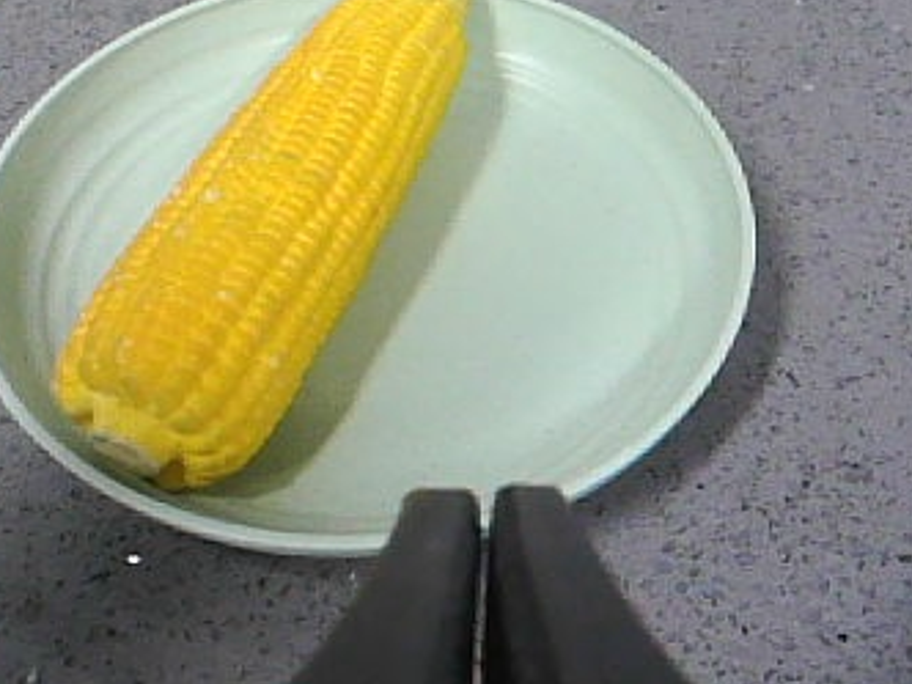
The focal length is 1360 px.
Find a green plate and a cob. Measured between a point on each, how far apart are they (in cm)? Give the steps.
Green plate: at (548, 311), depth ≈ 32.3 cm
Cob: at (199, 333), depth ≈ 28.4 cm
Offset in the image plane ≈ 7.4 cm
Depth offset = 32.3 - 28.4 = 3.9 cm
Straight-line distance = sqrt(offset in the image plane^2 + depth offset^2) = sqrt(7.4^2 + 3.9^2) = 8.4 cm
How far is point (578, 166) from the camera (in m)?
0.35
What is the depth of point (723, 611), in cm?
28.0
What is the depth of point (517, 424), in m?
0.29
